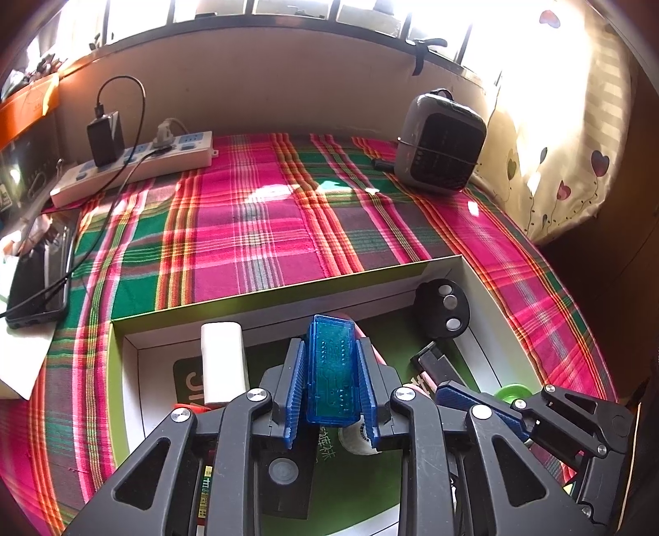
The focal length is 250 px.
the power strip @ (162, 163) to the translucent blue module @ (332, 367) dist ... 29.7 cm
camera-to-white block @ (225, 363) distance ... 10.2 cm
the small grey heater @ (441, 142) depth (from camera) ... 26.0 cm
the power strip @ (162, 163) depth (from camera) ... 23.3 cm
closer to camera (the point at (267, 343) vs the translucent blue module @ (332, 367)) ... the translucent blue module @ (332, 367)
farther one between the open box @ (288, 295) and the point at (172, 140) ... the point at (172, 140)
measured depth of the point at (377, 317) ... 17.2 cm
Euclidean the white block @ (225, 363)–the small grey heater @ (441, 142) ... 32.1 cm
